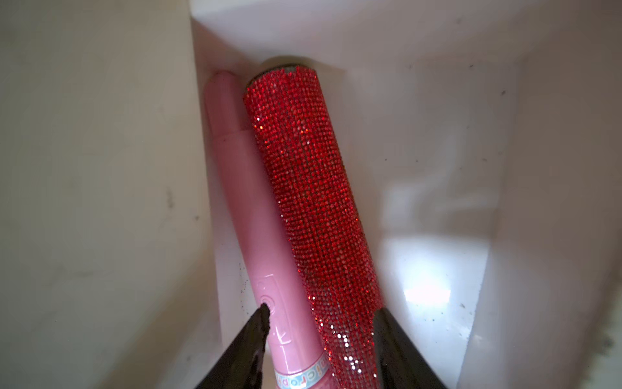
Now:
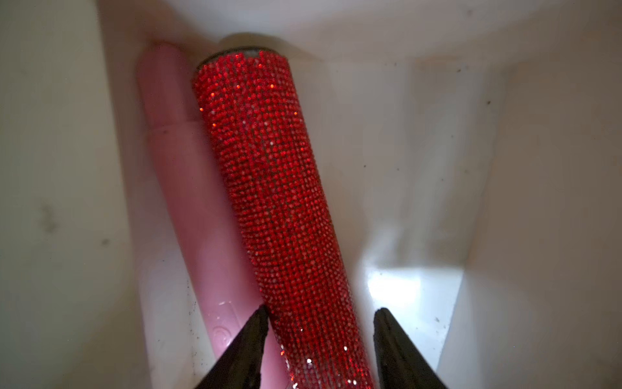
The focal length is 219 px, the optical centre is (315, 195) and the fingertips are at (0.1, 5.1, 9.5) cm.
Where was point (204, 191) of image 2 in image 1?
[251, 185]
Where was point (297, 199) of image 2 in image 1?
[323, 186]
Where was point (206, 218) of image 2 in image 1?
[254, 207]
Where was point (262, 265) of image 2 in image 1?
[296, 242]
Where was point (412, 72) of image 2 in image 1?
[427, 72]
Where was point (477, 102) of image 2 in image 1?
[490, 94]
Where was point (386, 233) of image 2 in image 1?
[407, 218]
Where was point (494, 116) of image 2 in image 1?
[508, 106]
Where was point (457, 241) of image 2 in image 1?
[478, 224]
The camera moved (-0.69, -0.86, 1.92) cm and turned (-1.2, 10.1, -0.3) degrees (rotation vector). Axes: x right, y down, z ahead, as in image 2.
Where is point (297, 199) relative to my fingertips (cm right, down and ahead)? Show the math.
Same point in image 1: (323, 186)
Lens distortion: small
Corrected for the turn = (323, 186) rotated by (1.2, -10.1, 0.3) degrees = (284, 181)
Disparity in y = 181 - 199 = -18 px
Pixels from centre = 181 - 195 = -14 px
Depth = (focal length × move down - pixels from centre × move ahead) / disparity = (219 × (-0.86) - (-14) × 1.92) / (-18) = (-188.34 - (-26.88)) / (-18) = -161.46 / (-18) = 9.0 cm
Right of the camera = (x - centre x) × depth / focal length = (297 - 315) × 9.0 / 219 = -0.7 cm
Down from the camera = (y - centre y) × depth / focal length = (199 - 195) × 9.0 / 219 = 0.2 cm
From the fingertips = (right, down, depth) - fingertips = (-0.7, 0.2, 9.0) - (0.1, 5.1, 9.5) = (-0.8, -4.9, -0.5) cm
If I closed now, would that point be between the fingertips? no
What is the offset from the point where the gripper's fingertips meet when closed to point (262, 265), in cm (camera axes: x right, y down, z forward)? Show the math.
Same point in image 1: (296, 242)
Lens distortion: small
Corrected for the turn = (296, 242) rotated by (1.2, -10.1, 0.3) degrees = (256, 238)
Disparity in y = 238 - 265 = -27 px
Pixels from centre = 238 - 195 = 43 px
Depth = (focal length × move down - pixels from centre × move ahead) / disparity = (219 × (-0.86) - 43 × 1.92) / (-27) = (-188.34 - 82.56) / (-27) = -270.9 / (-27) = 10.0 cm
Right of the camera ≈ -2.4 cm
Down from the camera ≈ 3.0 cm
From the fingertips = (right, down, depth) - fingertips = (-2.4, 3.0, 10.0) - (0.1, 5.1, 9.5) = (-2.5, -2.1, 0.5) cm
If I closed now, would that point be between the fingertips? maybe
